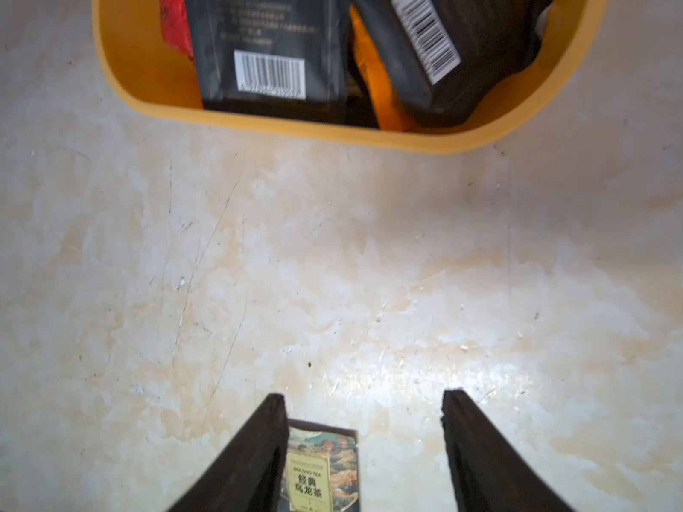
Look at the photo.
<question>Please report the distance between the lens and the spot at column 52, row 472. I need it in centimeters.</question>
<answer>35.4 cm</answer>
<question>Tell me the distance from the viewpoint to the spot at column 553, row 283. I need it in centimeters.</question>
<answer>15.5 cm</answer>
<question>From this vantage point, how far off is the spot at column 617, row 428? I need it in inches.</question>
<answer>5.9 in</answer>
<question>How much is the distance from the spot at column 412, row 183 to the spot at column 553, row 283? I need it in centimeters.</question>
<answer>9.8 cm</answer>
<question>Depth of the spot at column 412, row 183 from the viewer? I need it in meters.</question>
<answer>0.180 m</answer>
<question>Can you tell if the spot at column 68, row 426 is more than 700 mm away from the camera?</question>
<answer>nope</answer>
